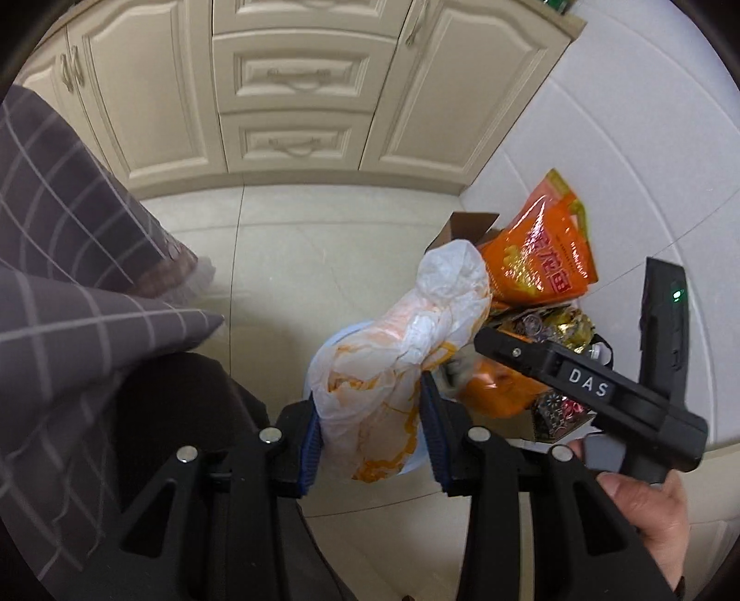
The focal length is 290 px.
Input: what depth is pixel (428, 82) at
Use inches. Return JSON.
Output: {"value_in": 20.5}
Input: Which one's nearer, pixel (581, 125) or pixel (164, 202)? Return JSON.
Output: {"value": "pixel (581, 125)"}
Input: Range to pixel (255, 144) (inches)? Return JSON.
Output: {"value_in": 25.0}
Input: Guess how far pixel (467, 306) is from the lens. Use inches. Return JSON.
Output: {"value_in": 4.7}
